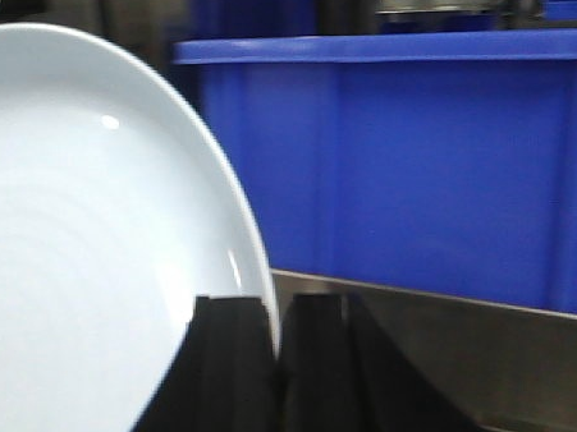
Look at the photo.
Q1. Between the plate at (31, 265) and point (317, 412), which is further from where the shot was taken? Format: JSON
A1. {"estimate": "plate at (31, 265)"}

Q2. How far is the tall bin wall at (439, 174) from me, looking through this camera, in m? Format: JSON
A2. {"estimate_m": 0.381}

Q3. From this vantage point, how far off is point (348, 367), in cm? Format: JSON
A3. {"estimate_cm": 9.7}

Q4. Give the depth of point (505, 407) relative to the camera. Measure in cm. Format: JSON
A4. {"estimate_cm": 39.7}

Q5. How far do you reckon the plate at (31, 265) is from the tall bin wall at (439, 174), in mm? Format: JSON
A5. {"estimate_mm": 264}

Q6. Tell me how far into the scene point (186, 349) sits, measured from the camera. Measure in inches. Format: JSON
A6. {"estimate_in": 3.8}

